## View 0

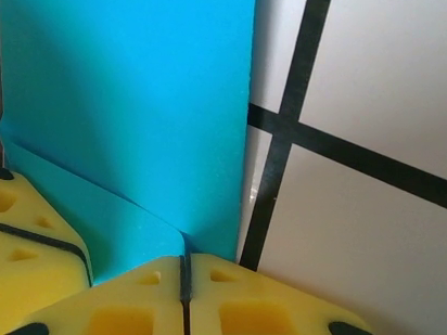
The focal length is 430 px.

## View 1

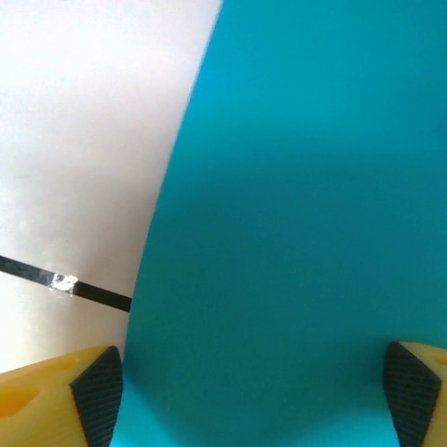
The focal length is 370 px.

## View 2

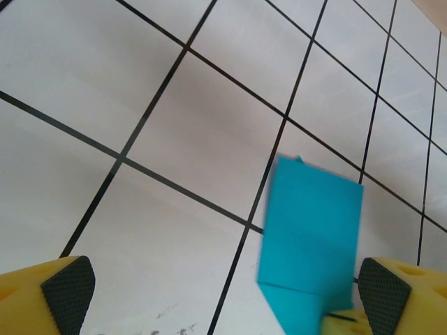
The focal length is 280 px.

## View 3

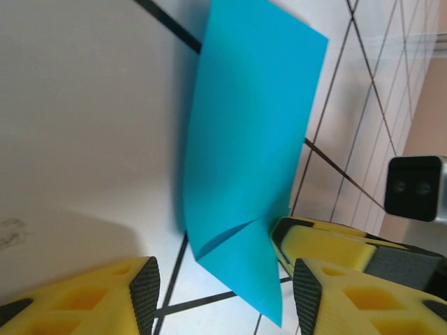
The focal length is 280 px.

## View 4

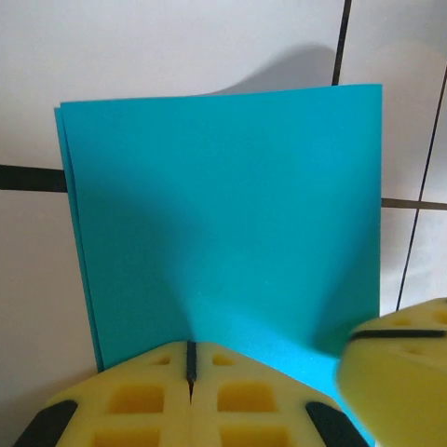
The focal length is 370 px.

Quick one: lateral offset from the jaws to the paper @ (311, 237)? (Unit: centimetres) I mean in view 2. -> Right 7.0 cm
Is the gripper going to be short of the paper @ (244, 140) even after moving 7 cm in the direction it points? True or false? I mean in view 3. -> False
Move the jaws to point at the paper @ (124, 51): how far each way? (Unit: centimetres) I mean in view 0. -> Left 1.4 cm and up 4.3 cm
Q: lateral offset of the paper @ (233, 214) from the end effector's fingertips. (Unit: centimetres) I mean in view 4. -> Right 1.1 cm
